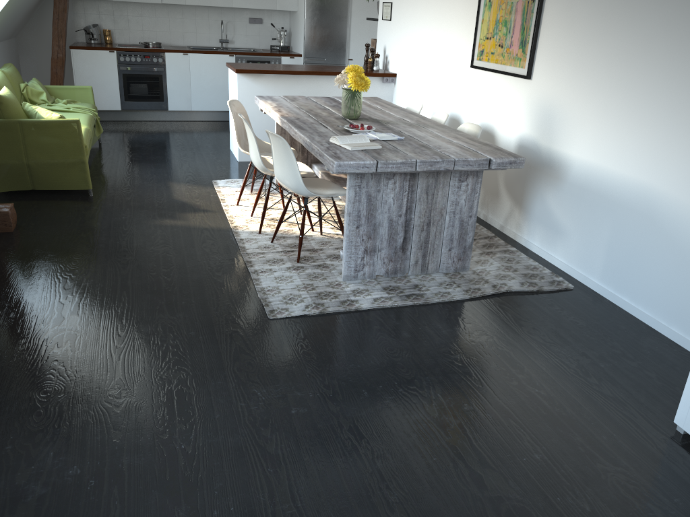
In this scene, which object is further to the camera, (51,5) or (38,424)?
(51,5)

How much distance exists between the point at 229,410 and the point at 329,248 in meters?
1.84

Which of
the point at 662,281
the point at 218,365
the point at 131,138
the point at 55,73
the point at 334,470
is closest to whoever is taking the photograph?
the point at 334,470

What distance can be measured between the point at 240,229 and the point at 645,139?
8.64 ft

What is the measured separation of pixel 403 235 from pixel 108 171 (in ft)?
10.8

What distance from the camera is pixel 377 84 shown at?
248 inches

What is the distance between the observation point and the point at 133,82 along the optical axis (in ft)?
25.1

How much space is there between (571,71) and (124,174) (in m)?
3.87

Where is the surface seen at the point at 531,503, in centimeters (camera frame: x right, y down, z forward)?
(63, 82, 200)

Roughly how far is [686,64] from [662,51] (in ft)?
0.59

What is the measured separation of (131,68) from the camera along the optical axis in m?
7.56

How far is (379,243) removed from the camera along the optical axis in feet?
11.5

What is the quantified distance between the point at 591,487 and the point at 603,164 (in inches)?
81.5

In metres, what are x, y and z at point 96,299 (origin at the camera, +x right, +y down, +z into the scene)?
(-1.33, 0.22, 3.18)

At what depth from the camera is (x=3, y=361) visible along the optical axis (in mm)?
2598

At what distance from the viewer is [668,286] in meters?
3.12

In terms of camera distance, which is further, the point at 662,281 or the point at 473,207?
the point at 473,207

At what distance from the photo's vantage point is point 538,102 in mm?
4043

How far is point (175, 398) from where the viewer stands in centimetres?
243

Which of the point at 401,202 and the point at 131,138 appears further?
the point at 131,138

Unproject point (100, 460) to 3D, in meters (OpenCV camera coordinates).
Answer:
(-0.85, 0.70, 2.08)

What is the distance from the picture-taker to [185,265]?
365 centimetres

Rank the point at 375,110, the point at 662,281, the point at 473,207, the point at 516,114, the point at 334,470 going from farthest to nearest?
the point at 375,110, the point at 516,114, the point at 473,207, the point at 662,281, the point at 334,470
